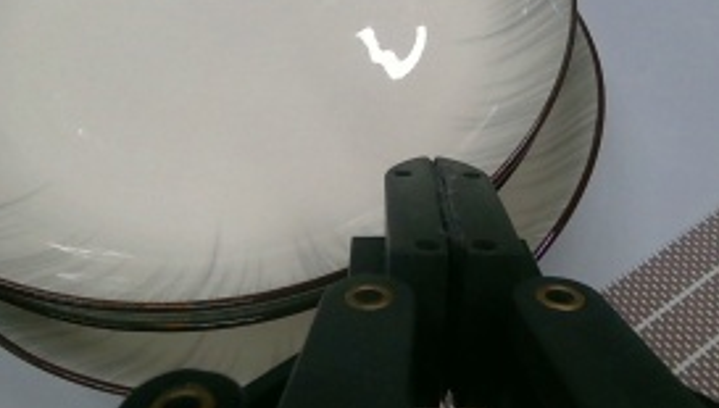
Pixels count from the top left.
Given pixel (96,230) and pixel (206,67), return the one farther from the camera. Format: JSON
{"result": "pixel (206,67)"}

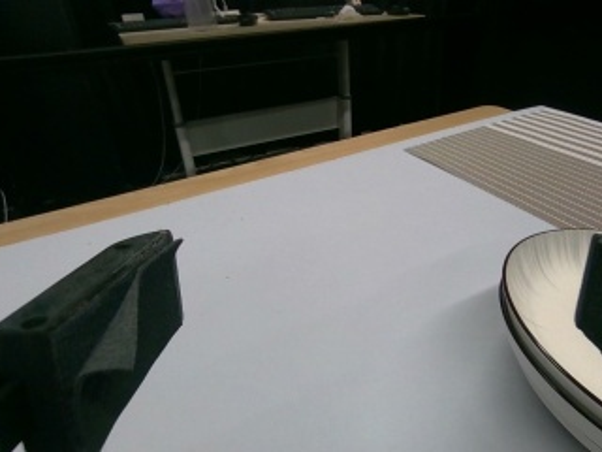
Given pixel (21,42) and pixel (217,138), return the one farther from the camera. Format: JSON
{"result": "pixel (217,138)"}

